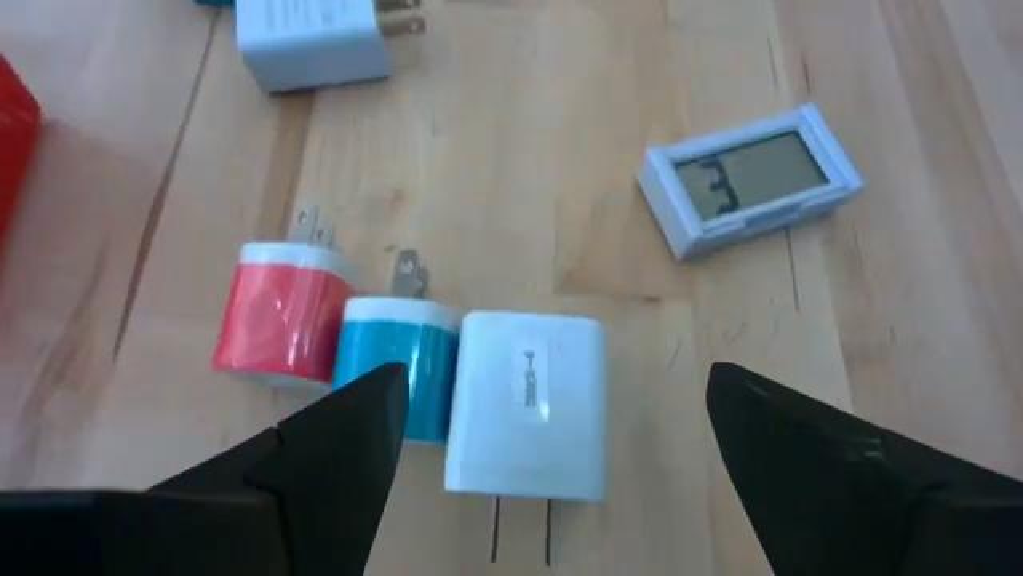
Would a ruler show the small white plug-in charger block at <531, 405> as wider than 0.98 inches? Return a boolean.
true
